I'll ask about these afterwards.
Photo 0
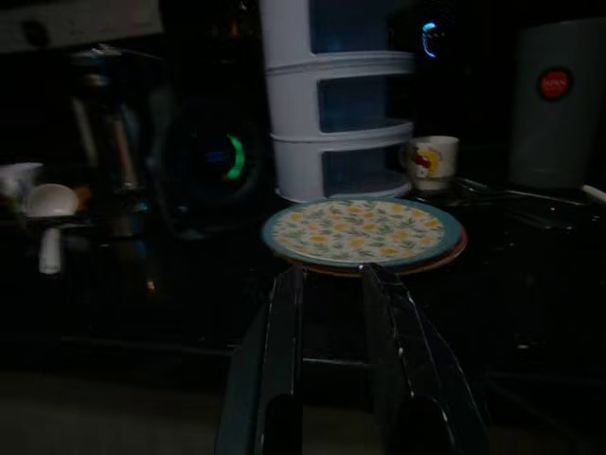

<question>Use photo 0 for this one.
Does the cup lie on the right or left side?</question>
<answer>right</answer>
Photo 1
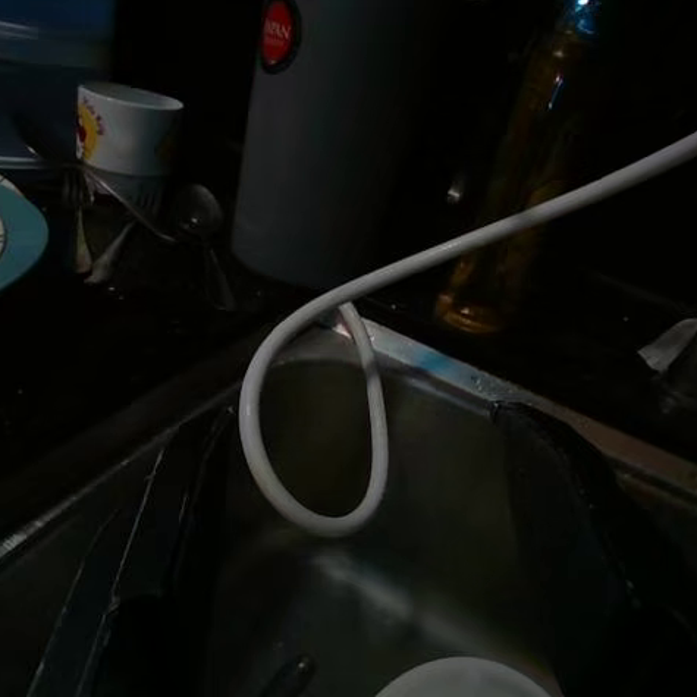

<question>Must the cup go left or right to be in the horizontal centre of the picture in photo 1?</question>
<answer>right</answer>
